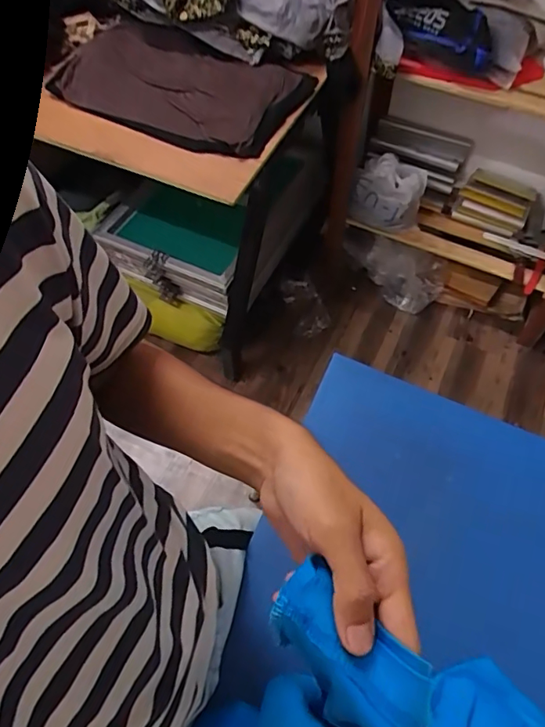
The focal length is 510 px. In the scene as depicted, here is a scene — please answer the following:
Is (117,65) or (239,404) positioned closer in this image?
(239,404)

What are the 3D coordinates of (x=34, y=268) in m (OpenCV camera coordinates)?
(-0.118, -0.047, 0.255)

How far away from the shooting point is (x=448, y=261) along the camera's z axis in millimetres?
1814

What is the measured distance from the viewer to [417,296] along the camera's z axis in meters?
1.835

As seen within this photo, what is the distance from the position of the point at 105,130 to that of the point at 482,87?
3.046ft

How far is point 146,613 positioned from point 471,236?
1655 mm

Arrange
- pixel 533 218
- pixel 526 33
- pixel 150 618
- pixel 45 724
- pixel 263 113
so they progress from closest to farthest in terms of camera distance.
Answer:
pixel 45 724 → pixel 150 618 → pixel 263 113 → pixel 526 33 → pixel 533 218

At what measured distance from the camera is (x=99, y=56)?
1298 millimetres

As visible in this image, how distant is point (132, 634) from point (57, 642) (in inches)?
2.90

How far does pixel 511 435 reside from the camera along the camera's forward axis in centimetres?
76.2

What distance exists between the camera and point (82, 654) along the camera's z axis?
12.60 inches

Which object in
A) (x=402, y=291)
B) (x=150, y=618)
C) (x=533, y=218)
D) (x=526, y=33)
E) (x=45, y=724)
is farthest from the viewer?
(x=402, y=291)

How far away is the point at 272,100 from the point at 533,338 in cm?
118.8

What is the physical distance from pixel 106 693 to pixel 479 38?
4.891 feet

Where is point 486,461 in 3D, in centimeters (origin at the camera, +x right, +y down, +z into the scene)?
(32.6, 14.8, 78.1)

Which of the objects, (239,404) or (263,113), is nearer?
(239,404)

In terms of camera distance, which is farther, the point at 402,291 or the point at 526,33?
the point at 402,291

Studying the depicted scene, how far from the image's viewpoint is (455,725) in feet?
1.888

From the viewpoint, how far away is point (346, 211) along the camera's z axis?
1741 mm

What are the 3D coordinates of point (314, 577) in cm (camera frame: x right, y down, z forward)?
(2.1, 10.7, 25.6)

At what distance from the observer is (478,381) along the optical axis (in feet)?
5.813

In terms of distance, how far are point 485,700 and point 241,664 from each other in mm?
285

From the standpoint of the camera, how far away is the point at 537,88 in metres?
1.316
